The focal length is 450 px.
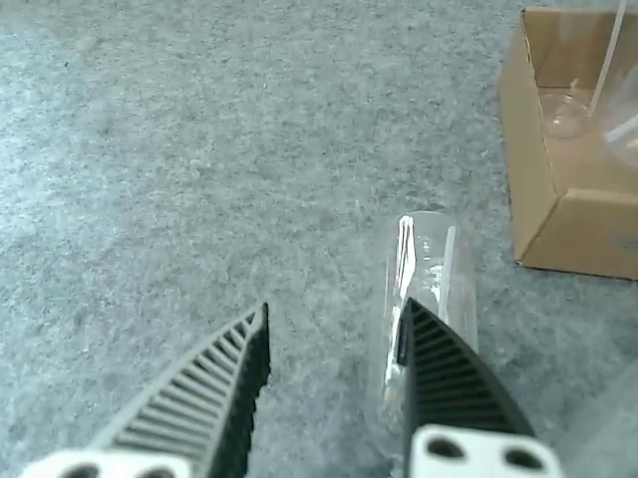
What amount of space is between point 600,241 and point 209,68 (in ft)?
0.777

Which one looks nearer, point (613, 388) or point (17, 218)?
point (613, 388)

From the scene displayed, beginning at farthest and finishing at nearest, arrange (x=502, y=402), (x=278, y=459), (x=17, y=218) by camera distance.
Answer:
(x=17, y=218), (x=278, y=459), (x=502, y=402)

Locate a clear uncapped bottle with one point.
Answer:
[428, 280]

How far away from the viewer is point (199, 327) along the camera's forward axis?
0.647 feet

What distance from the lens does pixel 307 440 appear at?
0.171 metres

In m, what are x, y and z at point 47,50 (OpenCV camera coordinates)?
(-0.187, -0.136, 0.311)

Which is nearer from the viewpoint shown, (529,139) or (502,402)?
(502,402)

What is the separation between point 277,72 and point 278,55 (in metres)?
0.016

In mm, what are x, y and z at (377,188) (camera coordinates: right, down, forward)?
(30, -30, 228)

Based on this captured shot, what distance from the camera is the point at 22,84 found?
11.56 inches

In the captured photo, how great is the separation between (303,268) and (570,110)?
0.193 meters

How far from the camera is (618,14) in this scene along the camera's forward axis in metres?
0.250

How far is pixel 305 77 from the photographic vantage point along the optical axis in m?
0.272

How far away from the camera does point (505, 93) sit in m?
0.268

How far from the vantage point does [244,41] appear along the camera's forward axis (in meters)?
0.296

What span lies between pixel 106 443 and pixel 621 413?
180 millimetres

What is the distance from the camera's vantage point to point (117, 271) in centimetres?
21.5
